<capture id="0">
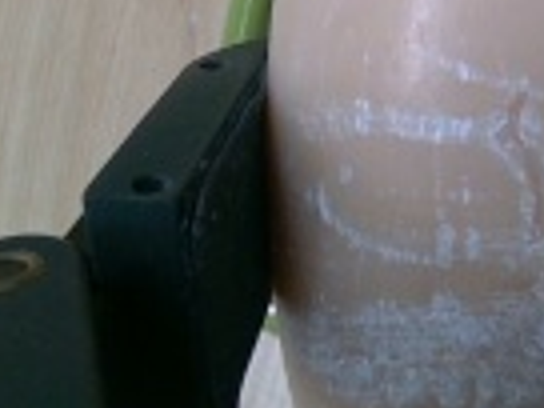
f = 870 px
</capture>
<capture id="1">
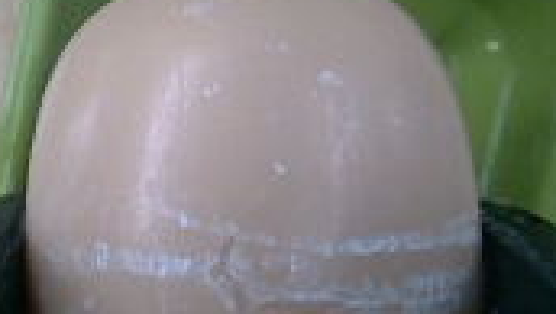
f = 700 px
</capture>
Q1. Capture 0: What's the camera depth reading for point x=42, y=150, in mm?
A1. 207 mm.

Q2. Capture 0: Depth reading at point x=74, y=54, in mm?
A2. 200 mm.

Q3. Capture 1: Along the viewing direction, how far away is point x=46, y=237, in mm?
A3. 72 mm.

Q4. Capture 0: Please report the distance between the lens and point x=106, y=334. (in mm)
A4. 71 mm.

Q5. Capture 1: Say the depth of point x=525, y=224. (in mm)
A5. 86 mm.

